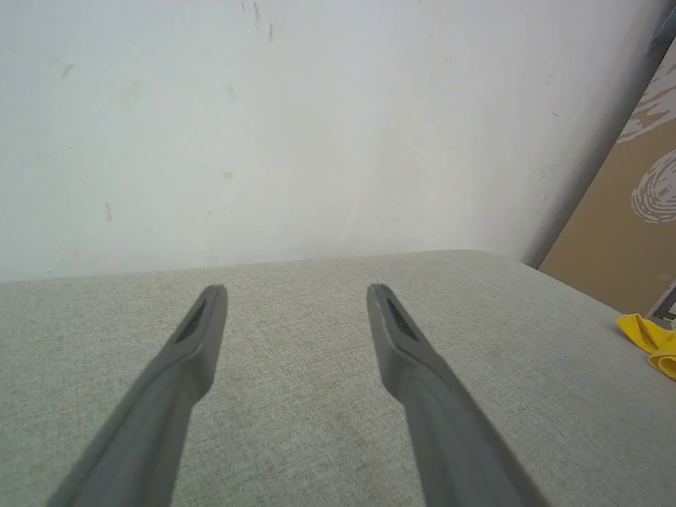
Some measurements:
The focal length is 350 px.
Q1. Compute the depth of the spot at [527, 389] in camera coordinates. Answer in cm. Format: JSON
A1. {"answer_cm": 22.4}

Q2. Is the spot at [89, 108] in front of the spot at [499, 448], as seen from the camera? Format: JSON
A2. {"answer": false}

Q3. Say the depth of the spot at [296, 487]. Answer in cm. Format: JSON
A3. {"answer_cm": 12.1}

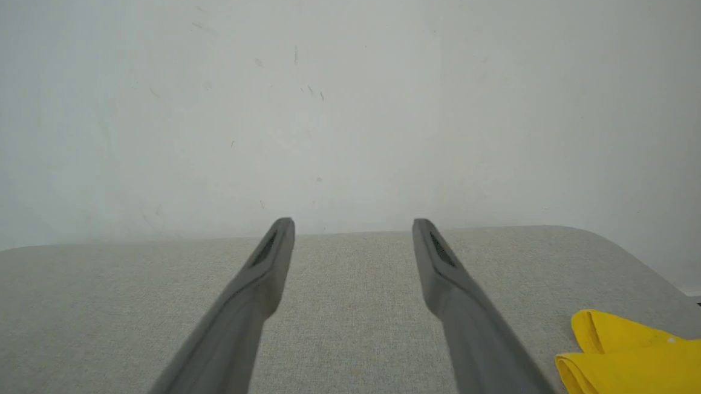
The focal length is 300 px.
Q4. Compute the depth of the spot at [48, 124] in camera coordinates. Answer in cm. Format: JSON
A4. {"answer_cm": 58.1}

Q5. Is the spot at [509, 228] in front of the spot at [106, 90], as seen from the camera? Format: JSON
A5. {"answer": true}

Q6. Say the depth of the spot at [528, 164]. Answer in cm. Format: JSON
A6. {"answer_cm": 52.2}

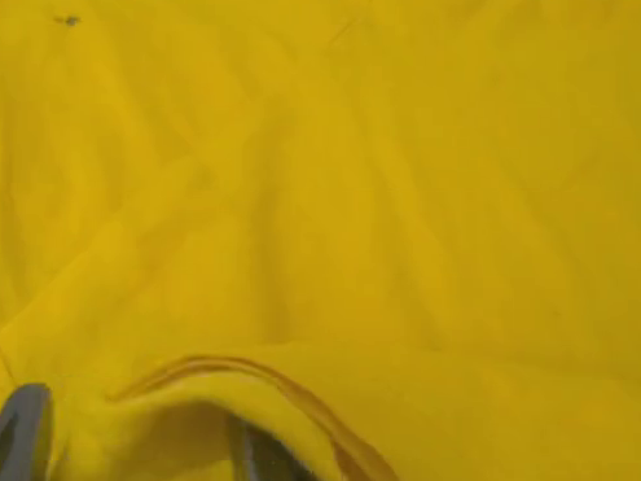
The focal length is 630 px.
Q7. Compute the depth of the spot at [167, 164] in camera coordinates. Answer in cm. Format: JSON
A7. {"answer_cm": 18.2}

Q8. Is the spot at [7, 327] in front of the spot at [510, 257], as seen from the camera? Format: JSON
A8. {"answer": true}

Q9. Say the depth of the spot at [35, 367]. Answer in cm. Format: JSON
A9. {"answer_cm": 13.0}

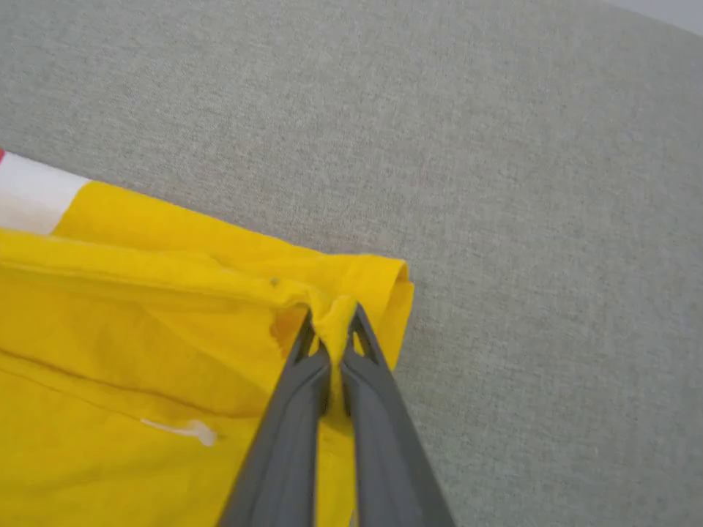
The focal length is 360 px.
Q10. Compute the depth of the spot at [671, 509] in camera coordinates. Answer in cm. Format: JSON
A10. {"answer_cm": 13.5}

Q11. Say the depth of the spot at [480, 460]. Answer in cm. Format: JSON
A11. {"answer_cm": 13.6}

